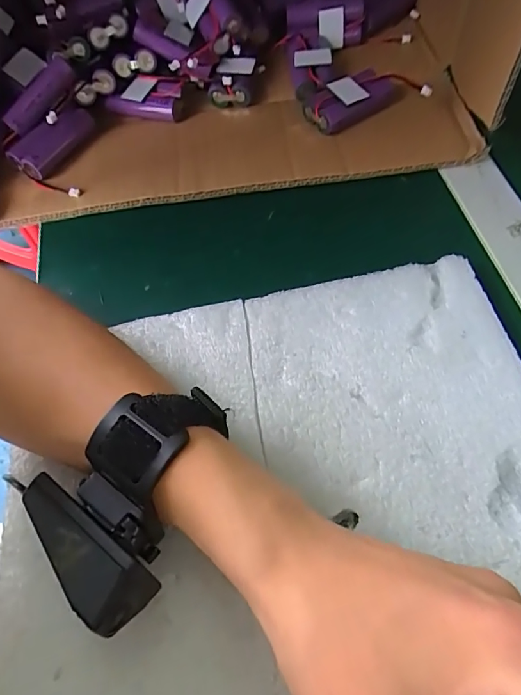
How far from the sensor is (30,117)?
0.345m

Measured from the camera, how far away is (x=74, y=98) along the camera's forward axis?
14.03 inches

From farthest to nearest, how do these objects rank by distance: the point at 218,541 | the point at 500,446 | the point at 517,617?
1. the point at 500,446
2. the point at 218,541
3. the point at 517,617

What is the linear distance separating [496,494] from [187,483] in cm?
14.9

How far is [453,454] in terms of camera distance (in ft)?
0.746

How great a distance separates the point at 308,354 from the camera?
0.849ft

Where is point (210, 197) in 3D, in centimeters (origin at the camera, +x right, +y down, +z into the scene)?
(-3.7, -11.2, 33.8)

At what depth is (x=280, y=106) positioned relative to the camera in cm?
37.8

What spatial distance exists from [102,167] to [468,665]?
367 mm

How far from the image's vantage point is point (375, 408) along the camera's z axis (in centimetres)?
24.1

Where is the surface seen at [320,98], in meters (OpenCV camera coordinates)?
(0.046, -0.193, 0.352)

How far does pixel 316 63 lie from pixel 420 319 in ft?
0.815

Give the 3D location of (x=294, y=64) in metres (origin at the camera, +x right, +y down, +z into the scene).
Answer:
(0.028, -0.234, 0.376)

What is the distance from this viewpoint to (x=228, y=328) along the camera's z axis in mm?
271

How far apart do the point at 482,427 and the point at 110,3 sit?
1.392 ft

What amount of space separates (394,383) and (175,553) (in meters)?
0.141

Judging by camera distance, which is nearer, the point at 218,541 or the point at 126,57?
the point at 218,541

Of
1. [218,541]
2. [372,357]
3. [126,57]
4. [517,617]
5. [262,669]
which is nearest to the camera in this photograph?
[517,617]

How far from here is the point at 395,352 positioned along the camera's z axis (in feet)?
0.833

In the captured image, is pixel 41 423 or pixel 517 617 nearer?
pixel 517 617

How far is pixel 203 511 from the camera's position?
0.164 meters

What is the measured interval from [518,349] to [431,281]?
0.207 feet

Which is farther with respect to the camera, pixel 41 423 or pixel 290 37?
pixel 290 37
